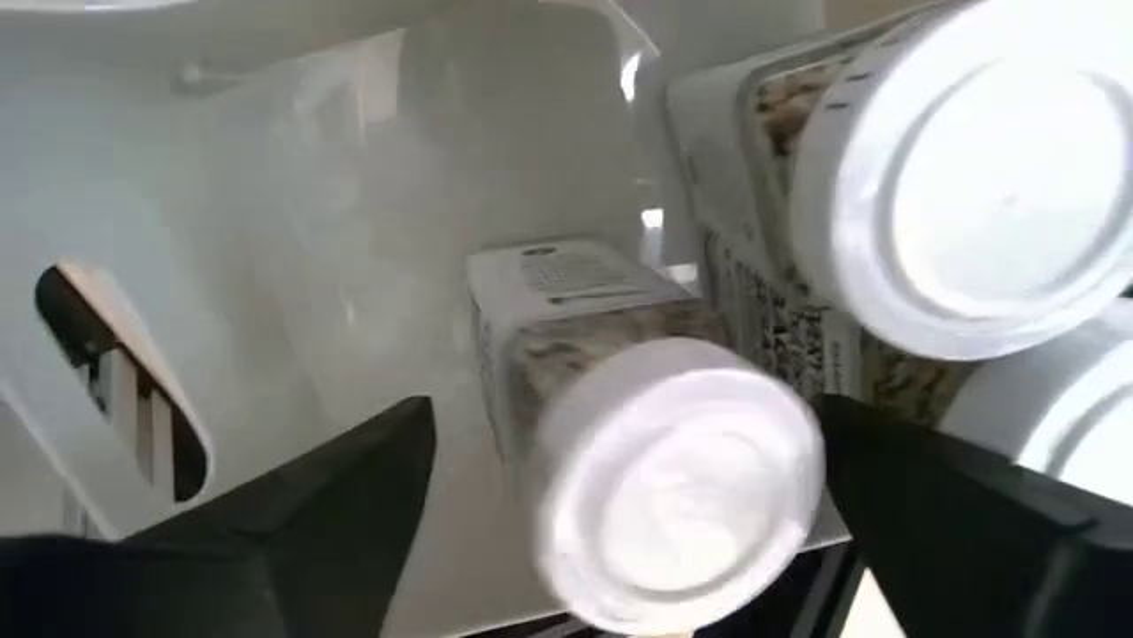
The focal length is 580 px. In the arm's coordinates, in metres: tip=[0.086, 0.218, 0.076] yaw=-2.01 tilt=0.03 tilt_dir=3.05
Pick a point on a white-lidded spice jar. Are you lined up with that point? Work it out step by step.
White-lidded spice jar: at (682, 479)
Going straight down, the gripper lands at: (629, 419)
Offset right in the image: about 0.003 m
Offset up in the image: about 0.009 m, ignoring height (the point only appears below the landing spot because of the viewpoint)
Image right, in the arm's axes = (cos(yaw), sin(yaw)) = (cos(-2.01), sin(-2.01)) = (-0.425, -0.905)
Image up, in the arm's axes = (-sin(yaw), cos(yaw)) = (0.905, -0.425)
Move = offset right * image right + offset up * image up = 0.003 * (-0.425, -0.905) + 0.009 * (0.905, -0.425) = (0.007, -0.007) m
Target = tip + move = (0.086, 0.218) + (0.007, -0.007) = (0.093, 0.211) m
Length of the move = sqrt(0.007^2 + (-0.007)^2) = 0.010 m
Lined up (within 0.02 m)? 0.010 < 0.02, so yes
